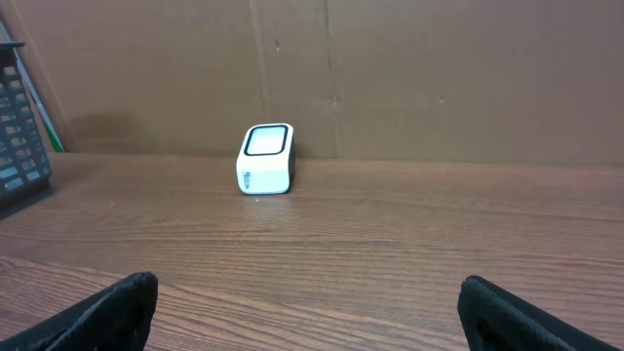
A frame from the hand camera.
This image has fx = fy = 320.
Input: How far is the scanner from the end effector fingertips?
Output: 0.440 m
